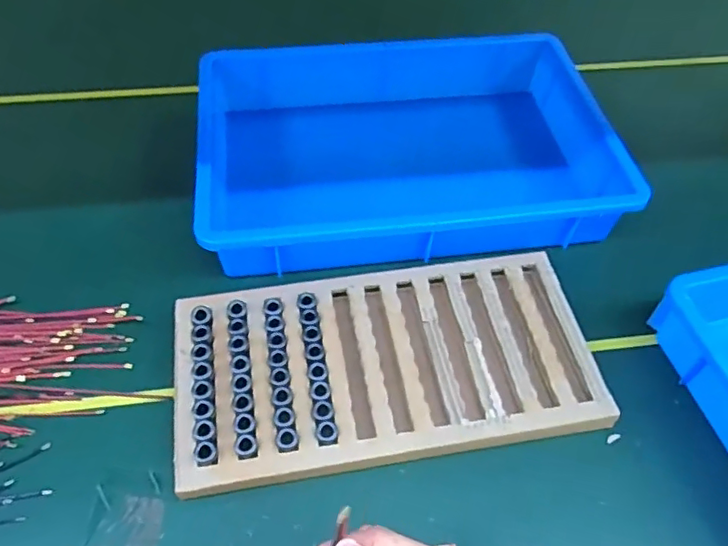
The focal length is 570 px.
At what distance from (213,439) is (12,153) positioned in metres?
0.452

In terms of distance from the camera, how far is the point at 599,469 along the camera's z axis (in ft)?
1.527

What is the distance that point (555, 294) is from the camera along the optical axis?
1.762 ft

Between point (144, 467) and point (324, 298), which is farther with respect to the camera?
point (324, 298)

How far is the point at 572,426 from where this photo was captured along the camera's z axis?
469 millimetres

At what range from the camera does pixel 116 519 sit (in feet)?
1.411

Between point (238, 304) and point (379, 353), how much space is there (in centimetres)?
13.4

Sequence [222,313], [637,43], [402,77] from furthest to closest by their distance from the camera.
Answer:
[637,43]
[402,77]
[222,313]

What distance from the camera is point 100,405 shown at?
0.476 metres

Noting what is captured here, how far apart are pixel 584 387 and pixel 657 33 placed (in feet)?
2.657

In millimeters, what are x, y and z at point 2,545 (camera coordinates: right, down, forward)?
(-266, 200, 417)

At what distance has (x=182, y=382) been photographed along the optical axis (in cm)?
46.8

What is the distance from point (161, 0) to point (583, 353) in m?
0.984

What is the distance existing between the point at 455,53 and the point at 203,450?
52.8cm

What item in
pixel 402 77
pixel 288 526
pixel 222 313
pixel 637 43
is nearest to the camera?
pixel 288 526

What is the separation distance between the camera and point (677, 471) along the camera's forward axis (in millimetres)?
468

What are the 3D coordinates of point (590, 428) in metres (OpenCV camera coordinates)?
(0.190, 0.131, 0.476)

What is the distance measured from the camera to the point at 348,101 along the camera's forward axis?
0.705 meters

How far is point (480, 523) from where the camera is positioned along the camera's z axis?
16.96 inches

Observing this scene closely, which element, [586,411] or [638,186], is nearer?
[586,411]

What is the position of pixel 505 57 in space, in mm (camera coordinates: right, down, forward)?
(172, -262, 689)

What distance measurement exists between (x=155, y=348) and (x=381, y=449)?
0.738ft

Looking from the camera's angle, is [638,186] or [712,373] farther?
[638,186]
